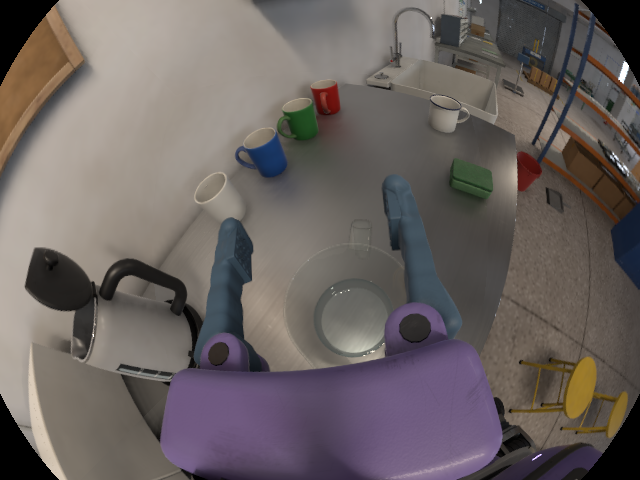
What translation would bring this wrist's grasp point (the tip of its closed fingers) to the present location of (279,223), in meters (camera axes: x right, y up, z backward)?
(-0.074, 0.016, -0.278)

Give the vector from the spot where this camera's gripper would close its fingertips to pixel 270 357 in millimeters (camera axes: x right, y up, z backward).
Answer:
(-73, -202, -163)

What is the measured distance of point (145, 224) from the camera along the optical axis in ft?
1.189

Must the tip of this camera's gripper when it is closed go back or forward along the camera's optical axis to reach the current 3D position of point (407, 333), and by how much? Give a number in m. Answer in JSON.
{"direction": "back", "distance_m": 0.083}

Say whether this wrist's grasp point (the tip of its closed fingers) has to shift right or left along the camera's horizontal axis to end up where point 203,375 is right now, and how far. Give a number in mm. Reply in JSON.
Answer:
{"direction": "left", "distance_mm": 27}

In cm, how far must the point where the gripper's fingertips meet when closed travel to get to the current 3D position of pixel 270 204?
32.8

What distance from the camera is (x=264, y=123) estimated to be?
1.690ft

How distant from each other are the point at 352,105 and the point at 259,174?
377mm

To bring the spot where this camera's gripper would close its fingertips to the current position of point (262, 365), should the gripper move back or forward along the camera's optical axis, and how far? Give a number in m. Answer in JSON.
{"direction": "back", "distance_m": 0.063}

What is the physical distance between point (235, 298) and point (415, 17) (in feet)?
6.194

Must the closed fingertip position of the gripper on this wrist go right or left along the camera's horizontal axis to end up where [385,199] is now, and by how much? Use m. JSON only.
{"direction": "right", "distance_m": 0.043}

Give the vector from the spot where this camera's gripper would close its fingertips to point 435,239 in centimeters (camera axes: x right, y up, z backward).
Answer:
(20.6, -1.6, -20.1)

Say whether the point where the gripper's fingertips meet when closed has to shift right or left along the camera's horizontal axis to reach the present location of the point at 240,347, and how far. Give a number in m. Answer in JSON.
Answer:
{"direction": "left", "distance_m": 0.022}

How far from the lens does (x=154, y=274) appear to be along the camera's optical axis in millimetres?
240

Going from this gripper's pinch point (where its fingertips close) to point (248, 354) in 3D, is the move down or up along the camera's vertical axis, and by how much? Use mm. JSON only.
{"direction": "down", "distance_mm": 57}

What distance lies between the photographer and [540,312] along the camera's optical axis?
829mm

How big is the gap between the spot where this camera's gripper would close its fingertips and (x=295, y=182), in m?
0.345

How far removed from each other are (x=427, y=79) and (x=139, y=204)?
155.4 centimetres

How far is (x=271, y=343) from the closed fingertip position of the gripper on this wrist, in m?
0.261

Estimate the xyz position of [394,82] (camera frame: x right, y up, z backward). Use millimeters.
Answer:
(342, 722, -753)
